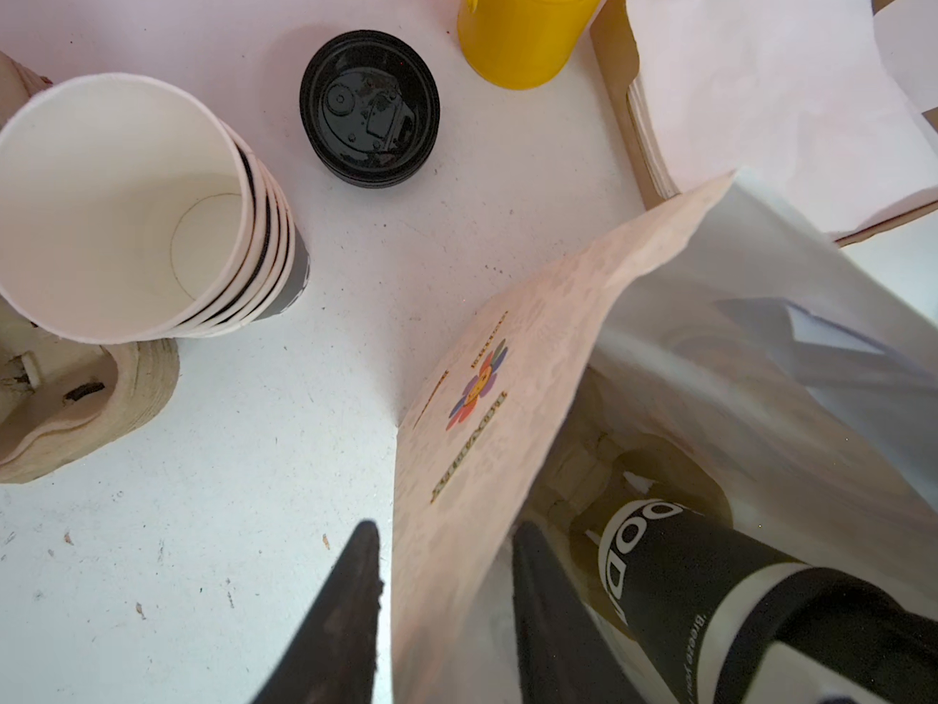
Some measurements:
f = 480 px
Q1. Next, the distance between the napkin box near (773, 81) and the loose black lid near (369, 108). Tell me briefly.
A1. Estimated: 29.1 cm.

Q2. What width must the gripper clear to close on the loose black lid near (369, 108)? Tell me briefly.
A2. I'd estimate 9.1 cm.

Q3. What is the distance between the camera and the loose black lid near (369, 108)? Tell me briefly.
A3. Somewhere near 32.9 cm.

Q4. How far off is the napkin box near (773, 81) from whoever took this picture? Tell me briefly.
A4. 34.7 cm from the camera.

